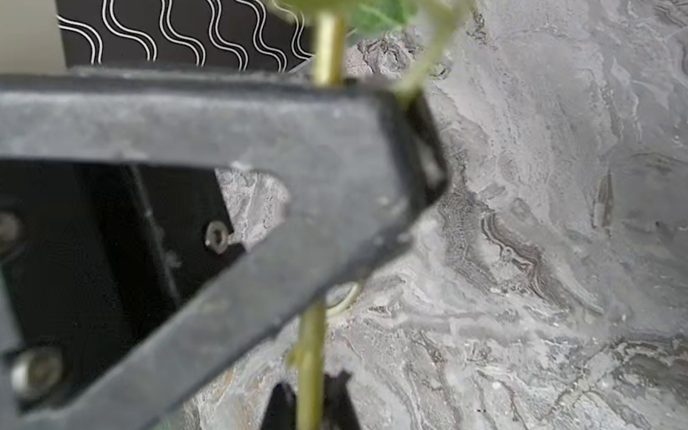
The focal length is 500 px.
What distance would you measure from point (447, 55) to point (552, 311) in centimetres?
25.9

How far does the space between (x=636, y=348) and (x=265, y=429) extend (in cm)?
35.7

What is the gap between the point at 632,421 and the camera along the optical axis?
0.355m

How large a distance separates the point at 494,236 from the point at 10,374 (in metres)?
0.388

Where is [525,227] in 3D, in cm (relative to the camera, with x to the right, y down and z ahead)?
(14.4, 0.6, 42.2)

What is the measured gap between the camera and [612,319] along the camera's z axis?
382mm

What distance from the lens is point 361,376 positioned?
1.328ft

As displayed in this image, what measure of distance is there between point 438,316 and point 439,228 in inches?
2.72

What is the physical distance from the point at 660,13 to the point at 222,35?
44.6 centimetres

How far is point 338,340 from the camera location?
1.373 feet

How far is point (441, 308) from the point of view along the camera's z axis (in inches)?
16.22

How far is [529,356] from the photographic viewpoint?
1.259ft

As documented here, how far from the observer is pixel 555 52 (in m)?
0.488

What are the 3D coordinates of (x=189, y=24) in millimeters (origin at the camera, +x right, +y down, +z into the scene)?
(-169, -193, 502)

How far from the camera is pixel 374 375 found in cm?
40.3

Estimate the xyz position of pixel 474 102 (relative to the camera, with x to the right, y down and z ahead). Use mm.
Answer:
(125, -105, 486)

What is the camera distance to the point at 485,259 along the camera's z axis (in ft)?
1.374

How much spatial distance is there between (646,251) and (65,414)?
1.352 ft
